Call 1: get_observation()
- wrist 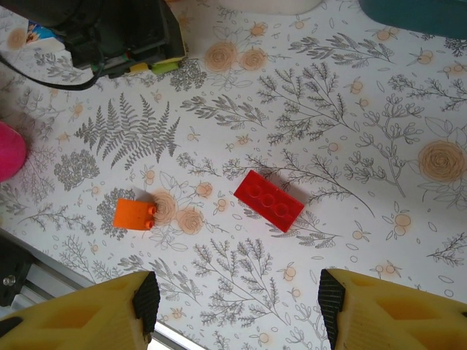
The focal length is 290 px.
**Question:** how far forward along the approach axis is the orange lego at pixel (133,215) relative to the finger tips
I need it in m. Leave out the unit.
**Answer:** 0.19

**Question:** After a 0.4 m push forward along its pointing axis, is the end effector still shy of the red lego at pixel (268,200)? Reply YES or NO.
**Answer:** NO

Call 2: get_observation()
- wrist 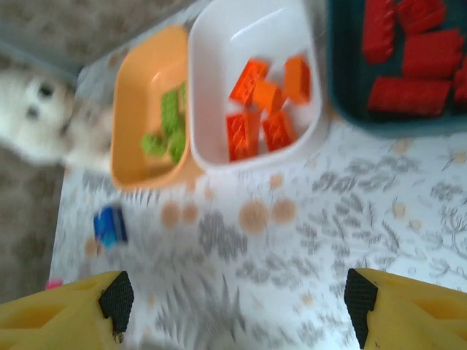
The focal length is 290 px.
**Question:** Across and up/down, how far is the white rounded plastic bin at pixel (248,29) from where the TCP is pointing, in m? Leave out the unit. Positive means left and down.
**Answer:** [-0.02, -0.09]

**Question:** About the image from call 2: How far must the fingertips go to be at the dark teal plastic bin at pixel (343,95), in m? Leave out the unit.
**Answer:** 0.24

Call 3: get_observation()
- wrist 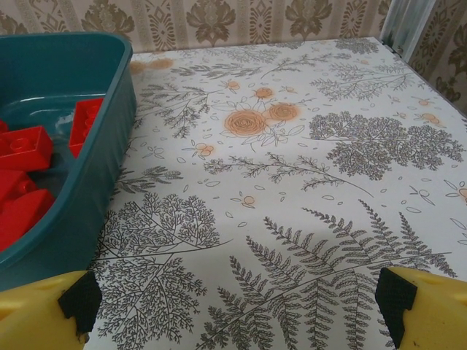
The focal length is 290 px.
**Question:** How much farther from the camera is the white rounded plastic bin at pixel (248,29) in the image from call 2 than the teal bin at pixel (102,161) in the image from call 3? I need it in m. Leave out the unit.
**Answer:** 0.23

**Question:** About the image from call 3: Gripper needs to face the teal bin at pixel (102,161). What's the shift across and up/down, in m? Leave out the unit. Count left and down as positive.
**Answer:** [0.08, 0.00]

